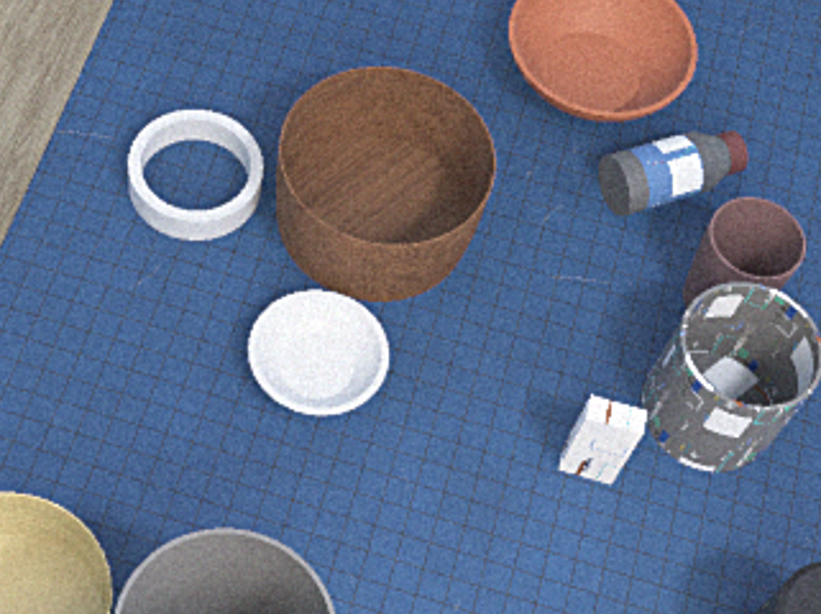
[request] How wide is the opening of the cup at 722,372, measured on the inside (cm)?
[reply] around 8 cm
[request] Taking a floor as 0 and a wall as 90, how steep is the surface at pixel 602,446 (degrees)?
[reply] around 90°
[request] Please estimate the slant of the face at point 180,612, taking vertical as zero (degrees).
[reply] around 3°
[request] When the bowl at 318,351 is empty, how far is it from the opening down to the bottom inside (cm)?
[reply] around 2 cm
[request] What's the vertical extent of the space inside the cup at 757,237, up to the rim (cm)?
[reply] around 7 cm
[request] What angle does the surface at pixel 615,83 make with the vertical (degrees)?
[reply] around 90°
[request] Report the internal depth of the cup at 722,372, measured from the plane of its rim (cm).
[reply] around 9 cm
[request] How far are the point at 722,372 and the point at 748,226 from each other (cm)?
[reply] around 10 cm
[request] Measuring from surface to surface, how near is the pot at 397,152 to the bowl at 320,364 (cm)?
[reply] around 1 cm
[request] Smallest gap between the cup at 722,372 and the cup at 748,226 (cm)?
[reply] around 1 cm
